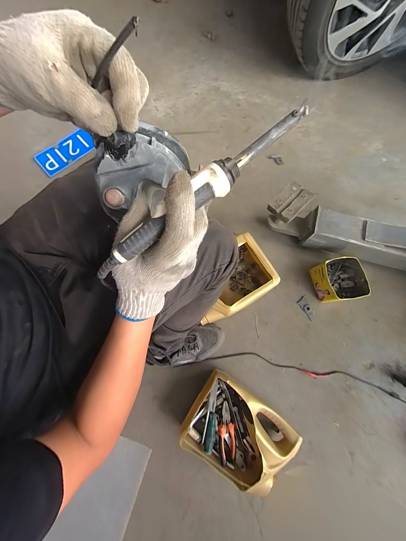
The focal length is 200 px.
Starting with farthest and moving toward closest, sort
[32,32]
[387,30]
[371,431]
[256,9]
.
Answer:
[256,9]
[387,30]
[371,431]
[32,32]

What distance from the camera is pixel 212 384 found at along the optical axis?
0.58 m

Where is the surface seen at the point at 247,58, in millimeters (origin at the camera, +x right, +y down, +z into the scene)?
(222, -1052, 1005)

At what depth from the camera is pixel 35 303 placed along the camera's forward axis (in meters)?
0.29

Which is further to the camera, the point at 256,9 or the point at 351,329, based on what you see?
the point at 256,9

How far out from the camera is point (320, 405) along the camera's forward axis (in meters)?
0.66

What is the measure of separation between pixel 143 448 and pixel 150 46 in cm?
177.5

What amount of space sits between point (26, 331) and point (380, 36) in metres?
1.50

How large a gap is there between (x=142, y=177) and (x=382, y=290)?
0.88 meters

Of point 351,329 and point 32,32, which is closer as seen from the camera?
point 32,32

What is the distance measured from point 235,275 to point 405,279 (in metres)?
0.59

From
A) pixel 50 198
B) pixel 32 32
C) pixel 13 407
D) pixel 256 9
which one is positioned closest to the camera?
pixel 32 32

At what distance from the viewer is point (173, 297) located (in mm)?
331

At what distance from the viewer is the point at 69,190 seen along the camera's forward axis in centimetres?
32.6

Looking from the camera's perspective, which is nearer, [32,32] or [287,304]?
[32,32]

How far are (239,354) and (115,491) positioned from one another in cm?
56.3

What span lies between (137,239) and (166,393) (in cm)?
65.3

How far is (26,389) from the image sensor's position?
0.881ft

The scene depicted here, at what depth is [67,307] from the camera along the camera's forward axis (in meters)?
0.30

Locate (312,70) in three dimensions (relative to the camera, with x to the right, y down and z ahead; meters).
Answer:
(0.490, -0.899, 0.914)

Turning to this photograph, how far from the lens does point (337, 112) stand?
92.2cm

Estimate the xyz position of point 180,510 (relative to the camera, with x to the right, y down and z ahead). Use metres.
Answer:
(-0.063, 0.686, 0.593)

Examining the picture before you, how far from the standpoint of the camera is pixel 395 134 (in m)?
0.90
